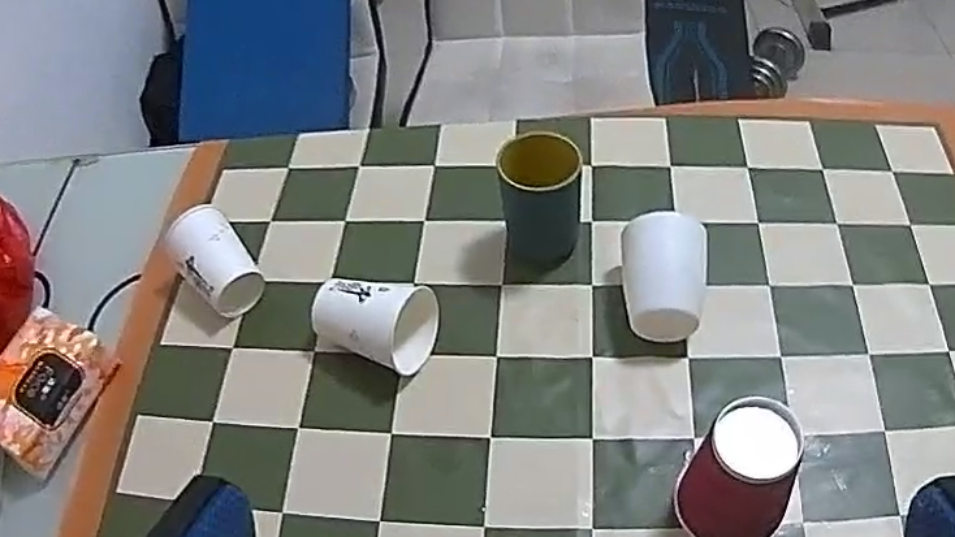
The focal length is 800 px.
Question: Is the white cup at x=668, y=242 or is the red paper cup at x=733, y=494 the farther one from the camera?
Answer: The white cup is the more distant one.

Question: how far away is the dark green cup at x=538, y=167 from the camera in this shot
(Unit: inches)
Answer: Depth: 27.1 in.

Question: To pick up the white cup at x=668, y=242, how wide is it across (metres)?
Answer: Around 0.067 m across.

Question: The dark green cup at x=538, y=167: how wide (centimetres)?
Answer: I'd put it at 6.5 cm.

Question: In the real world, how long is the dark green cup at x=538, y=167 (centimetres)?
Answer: I'd guess 11.9 cm.

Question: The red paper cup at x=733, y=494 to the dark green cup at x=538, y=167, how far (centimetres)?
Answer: Close to 33.0 cm.

